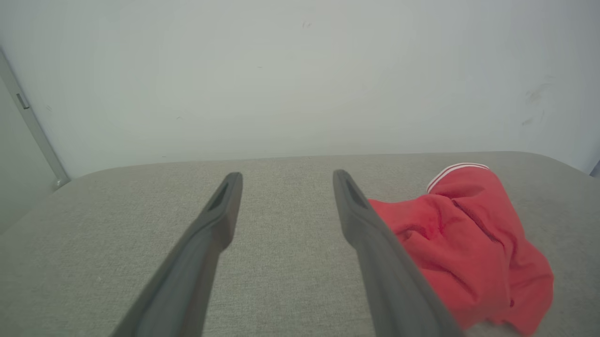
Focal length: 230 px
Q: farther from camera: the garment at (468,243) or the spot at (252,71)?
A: the spot at (252,71)
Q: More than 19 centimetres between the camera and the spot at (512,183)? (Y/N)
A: Y
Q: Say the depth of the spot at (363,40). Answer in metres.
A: 0.534 metres
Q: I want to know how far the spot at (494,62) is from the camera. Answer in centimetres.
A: 59.9 centimetres
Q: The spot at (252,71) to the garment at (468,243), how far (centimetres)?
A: 51.6 centimetres
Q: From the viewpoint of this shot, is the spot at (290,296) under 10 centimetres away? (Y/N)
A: N
